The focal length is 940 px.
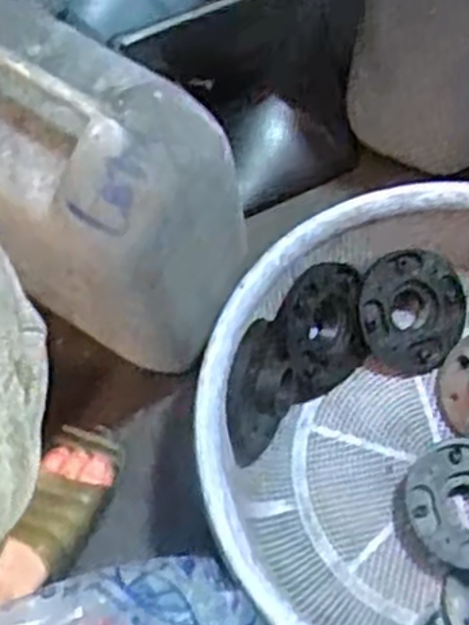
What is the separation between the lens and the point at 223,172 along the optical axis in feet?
1.807

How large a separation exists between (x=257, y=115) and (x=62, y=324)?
0.846 feet

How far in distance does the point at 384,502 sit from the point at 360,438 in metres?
0.053

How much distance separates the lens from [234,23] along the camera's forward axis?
789mm

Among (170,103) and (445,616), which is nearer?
(170,103)

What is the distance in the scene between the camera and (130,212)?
1.667 feet

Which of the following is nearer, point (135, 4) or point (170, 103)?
point (170, 103)

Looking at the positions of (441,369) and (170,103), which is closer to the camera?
(170,103)

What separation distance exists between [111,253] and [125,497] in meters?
0.282

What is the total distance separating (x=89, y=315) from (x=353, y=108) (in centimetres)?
28.3

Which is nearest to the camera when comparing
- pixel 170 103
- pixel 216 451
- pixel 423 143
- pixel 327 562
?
pixel 170 103

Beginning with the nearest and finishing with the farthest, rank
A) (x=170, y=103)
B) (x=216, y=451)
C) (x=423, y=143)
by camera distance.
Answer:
(x=170, y=103) < (x=216, y=451) < (x=423, y=143)

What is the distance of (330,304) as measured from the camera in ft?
2.415

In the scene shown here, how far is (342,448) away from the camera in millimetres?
748

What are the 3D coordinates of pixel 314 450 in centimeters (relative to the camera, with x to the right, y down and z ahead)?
(6.3, 10.7, 74.7)

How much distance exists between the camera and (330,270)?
0.729m

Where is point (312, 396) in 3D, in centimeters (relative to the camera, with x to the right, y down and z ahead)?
(6.3, 6.6, 75.8)

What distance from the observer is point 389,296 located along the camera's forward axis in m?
0.756

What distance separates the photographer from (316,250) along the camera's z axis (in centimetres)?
71.7

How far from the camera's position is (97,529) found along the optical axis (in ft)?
2.422

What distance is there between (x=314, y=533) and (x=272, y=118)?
0.364 meters

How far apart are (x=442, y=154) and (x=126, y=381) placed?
33.6 cm

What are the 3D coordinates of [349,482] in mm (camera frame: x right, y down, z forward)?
(89, 131, 737)
